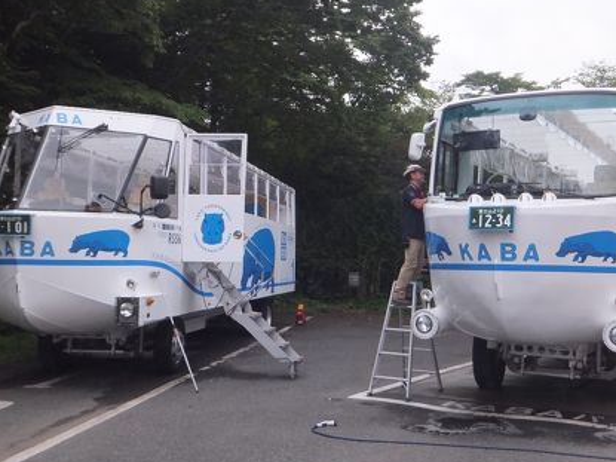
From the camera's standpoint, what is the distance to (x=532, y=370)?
340 inches

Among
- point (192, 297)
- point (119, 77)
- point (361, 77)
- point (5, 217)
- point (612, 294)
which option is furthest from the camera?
point (361, 77)

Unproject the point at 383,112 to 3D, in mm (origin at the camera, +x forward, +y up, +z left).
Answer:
(24580, 3673, -2347)

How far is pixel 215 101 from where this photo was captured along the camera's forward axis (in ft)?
78.1

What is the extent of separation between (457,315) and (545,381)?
306 centimetres

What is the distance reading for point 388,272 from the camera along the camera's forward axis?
2797cm

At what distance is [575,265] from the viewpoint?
7.40 metres

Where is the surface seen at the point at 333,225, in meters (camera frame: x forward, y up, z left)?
(28.19, 0.21, -0.90)

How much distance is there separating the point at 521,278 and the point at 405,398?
7.77 ft

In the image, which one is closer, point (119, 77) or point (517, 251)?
point (517, 251)

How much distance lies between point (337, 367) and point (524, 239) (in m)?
5.34

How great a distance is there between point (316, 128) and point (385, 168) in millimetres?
4263

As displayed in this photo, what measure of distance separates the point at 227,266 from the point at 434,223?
5973 millimetres

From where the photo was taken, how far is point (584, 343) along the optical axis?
781 cm

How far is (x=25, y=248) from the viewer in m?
9.69

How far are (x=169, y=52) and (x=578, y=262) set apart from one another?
51.0ft

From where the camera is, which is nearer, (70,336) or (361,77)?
(70,336)

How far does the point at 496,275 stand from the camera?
766cm

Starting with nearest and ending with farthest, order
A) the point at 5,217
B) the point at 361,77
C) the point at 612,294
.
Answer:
the point at 612,294
the point at 5,217
the point at 361,77

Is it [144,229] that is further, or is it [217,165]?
[217,165]

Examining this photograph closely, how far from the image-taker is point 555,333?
7.67 metres

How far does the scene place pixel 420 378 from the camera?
35.7ft

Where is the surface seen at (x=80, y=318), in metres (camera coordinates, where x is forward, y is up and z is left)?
(9.81, -1.05, 2.72)
